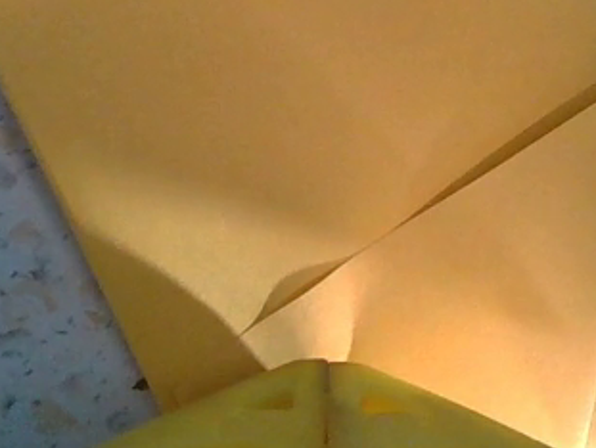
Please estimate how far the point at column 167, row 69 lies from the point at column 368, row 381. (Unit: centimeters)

4.2 cm

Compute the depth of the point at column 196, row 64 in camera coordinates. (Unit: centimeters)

8.7 cm

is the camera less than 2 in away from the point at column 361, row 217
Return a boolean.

False

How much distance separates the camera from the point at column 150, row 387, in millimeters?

89 mm

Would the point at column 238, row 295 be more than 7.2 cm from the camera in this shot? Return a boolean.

True

